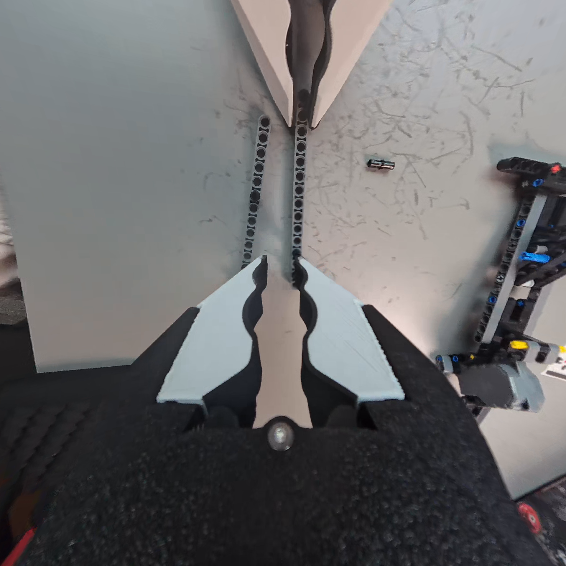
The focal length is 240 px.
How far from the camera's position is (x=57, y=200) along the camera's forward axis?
5.93 inches

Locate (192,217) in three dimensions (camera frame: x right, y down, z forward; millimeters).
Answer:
(-60, -44, 160)

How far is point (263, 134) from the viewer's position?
0.461ft

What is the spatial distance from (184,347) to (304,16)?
0.17 m

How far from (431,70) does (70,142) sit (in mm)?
215

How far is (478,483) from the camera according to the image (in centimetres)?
4.8

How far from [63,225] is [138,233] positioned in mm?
47

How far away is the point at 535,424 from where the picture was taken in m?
0.25

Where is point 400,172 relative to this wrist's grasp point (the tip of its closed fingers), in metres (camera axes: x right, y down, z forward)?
(0.077, -0.058, 0.004)

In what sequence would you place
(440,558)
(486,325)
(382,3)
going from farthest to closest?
(486,325)
(382,3)
(440,558)

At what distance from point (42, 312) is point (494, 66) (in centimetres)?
33.9

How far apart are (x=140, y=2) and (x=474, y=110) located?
0.636 ft

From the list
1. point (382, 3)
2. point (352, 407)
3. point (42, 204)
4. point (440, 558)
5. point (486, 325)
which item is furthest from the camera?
point (486, 325)

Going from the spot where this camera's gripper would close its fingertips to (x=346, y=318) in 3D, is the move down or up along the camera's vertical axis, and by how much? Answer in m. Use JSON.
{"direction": "down", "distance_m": 0.028}

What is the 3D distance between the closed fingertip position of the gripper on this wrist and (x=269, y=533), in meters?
0.13

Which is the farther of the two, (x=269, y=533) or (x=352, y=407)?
(x=352, y=407)

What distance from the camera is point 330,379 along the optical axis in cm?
6.8

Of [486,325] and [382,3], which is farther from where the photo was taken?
[486,325]

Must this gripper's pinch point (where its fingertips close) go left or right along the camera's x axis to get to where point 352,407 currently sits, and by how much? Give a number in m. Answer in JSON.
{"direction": "right", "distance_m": 0.018}

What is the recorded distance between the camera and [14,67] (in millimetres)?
126

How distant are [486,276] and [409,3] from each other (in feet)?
0.59

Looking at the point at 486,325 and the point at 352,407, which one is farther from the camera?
the point at 486,325

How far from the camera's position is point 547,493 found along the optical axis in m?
0.28

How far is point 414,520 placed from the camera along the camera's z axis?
1.61 inches

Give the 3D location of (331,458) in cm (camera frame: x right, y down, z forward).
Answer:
(1.0, 3.6, 4.8)

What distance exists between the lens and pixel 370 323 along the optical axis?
8.7 cm

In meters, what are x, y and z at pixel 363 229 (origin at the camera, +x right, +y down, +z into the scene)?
(0.057, -0.038, 0.169)
